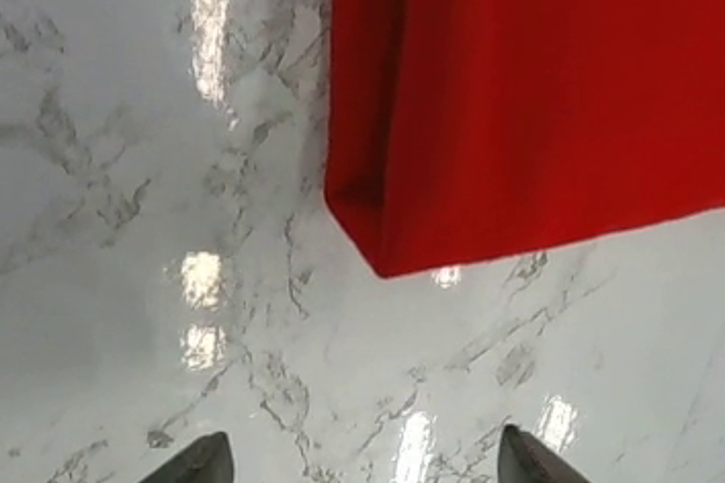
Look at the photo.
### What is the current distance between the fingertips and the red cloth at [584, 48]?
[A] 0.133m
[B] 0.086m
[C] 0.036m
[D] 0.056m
[B] 0.086m

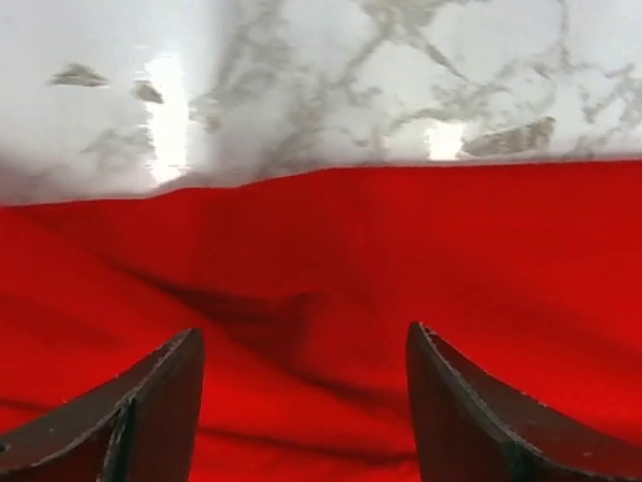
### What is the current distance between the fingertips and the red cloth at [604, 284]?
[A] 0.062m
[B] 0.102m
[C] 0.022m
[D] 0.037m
[B] 0.102m

